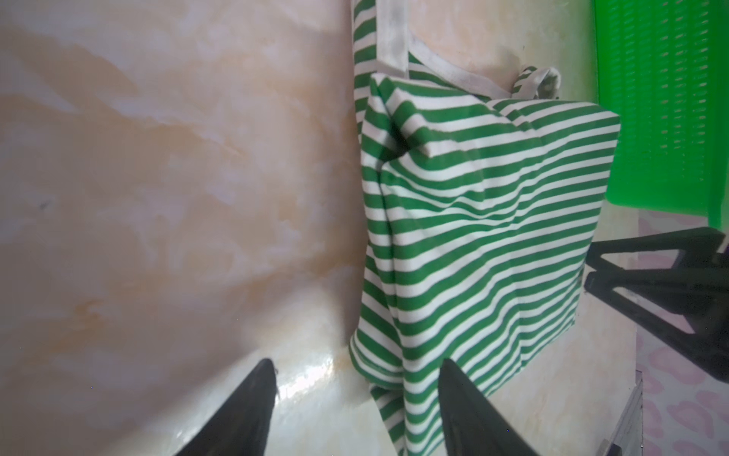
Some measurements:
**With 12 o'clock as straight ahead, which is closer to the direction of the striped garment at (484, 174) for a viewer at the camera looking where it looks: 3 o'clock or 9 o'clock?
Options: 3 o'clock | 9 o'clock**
3 o'clock

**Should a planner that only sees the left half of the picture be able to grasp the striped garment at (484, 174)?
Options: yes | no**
no

